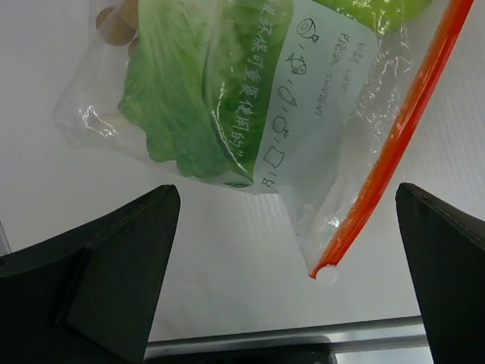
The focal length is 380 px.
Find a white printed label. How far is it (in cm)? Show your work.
Pixel: (330, 51)
Endpoints: (294, 191), (338, 14)
Span in pixels = √((338 − 294)² + (191 − 14)²) = 182 px
True span ≈ 9.6 cm
Depth = focal length × true span ÷ span in pixels = 380 × 9.6 ÷ 182 = 20.0 cm
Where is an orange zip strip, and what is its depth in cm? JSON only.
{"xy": [381, 166], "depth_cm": 22.4}
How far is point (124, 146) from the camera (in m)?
0.346
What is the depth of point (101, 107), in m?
0.345
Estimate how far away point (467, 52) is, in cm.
25.2
